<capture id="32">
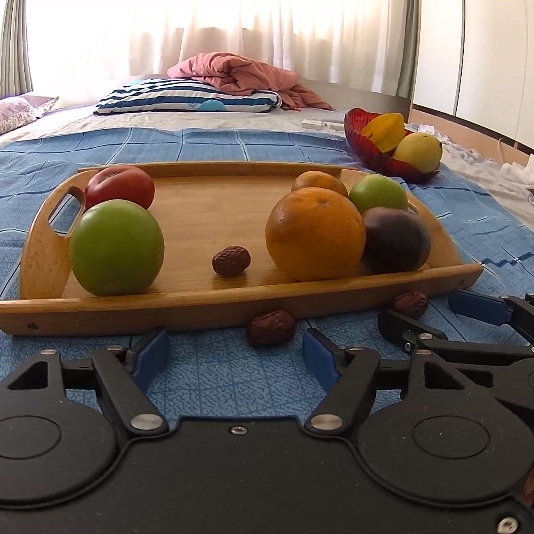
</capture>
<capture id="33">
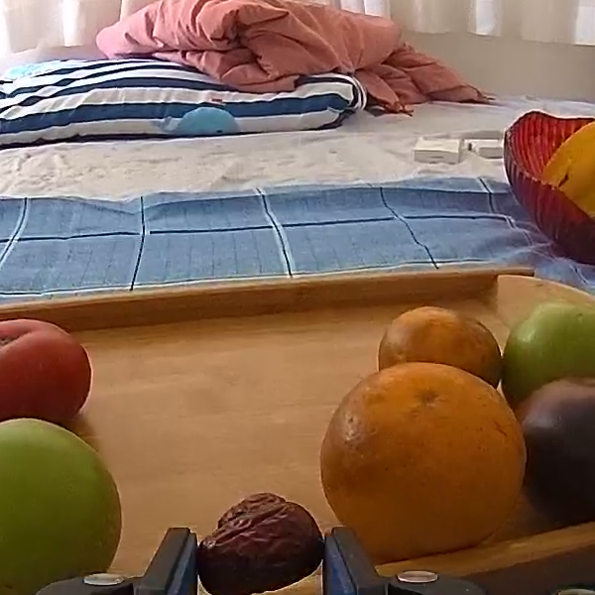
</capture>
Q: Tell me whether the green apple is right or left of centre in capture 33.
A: left
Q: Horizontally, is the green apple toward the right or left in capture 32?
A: left
